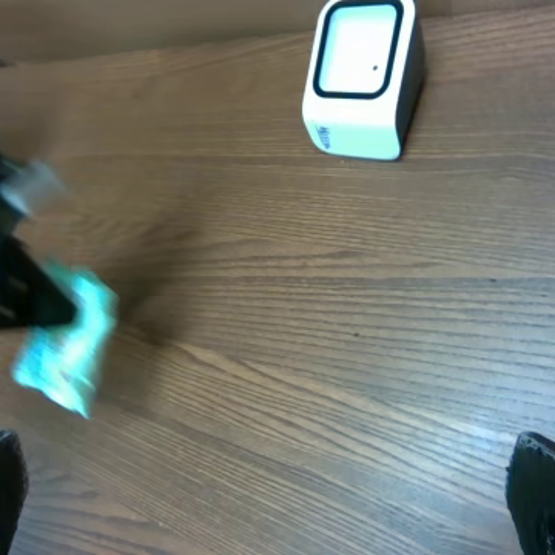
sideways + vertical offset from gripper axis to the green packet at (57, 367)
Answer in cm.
The alignment correction needed for the green packet at (57, 367) in the gripper's frame is 16.4 cm left and 15.9 cm down.
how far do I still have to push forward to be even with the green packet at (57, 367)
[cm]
The green packet at (57, 367): 25.5 cm.
